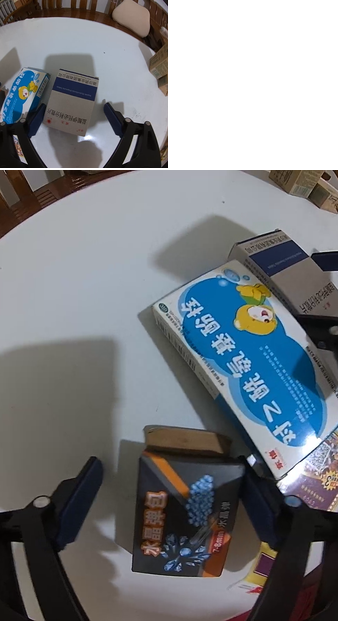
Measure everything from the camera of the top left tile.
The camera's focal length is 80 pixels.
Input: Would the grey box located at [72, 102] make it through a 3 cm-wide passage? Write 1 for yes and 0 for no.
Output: 0
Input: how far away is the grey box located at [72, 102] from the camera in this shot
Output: 10.2 cm
